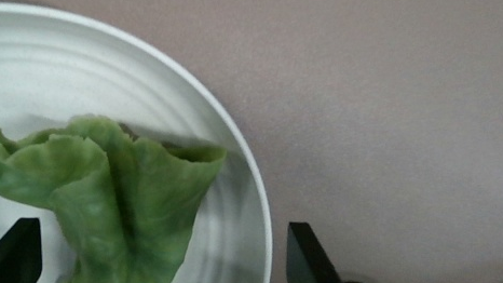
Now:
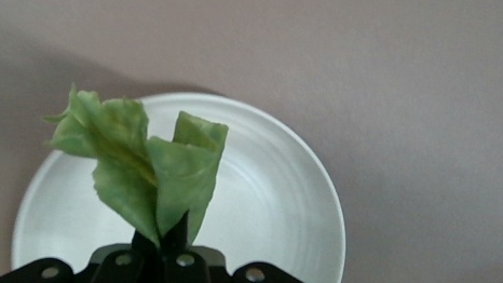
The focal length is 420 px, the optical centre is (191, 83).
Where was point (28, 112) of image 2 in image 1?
out of view
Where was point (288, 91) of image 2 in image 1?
[228, 25]
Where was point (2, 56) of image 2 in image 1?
out of view
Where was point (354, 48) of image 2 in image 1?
out of view
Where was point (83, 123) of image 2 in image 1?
moved
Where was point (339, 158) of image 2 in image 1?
[297, 127]
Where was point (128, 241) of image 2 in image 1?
out of view
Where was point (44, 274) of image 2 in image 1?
on the gripper
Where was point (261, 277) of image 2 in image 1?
on the gripper
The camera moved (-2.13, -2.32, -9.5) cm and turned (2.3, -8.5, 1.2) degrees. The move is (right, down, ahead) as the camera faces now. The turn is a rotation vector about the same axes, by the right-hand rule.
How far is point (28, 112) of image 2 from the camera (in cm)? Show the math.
Same point in image 1: out of view, so can't triangulate
Depth by eye ≈ 25.6 cm
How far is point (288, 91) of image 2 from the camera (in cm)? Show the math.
Same point in image 1: (228, 25)
Lens distortion: small
Without the rotation = (228, 25) rotated by (-2.3, 8.5, -1.2) degrees = (291, 39)
Parallax in y = 39 - 91 = -52 px
Pixels from centre = 39 - 83 = -44 px
Depth = (focal length * move down - pixels from centre * move ahead) / parallax = (420 * (-2.32) - (-44) * (-9.5)) / (-52) = (-974.4 - 418) / (-52) = -1392.4 / (-52) = 26.8 cm
